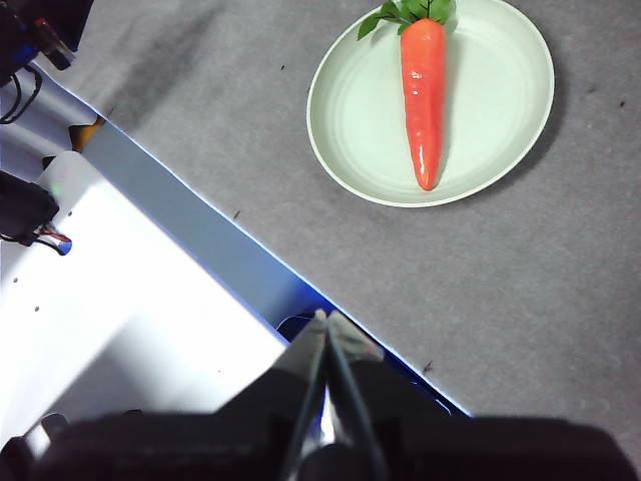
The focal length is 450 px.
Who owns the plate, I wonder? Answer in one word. Unknown
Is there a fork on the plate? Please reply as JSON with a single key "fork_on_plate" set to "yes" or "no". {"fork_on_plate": "no"}
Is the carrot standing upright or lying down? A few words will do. lying down
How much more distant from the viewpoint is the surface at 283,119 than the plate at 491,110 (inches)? Approx. 2.7 inches
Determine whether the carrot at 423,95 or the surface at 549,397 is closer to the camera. The surface at 549,397
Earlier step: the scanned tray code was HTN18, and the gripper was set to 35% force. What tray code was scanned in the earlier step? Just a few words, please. Tray code HTN18
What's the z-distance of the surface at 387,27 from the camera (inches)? Approx. 16.9 inches
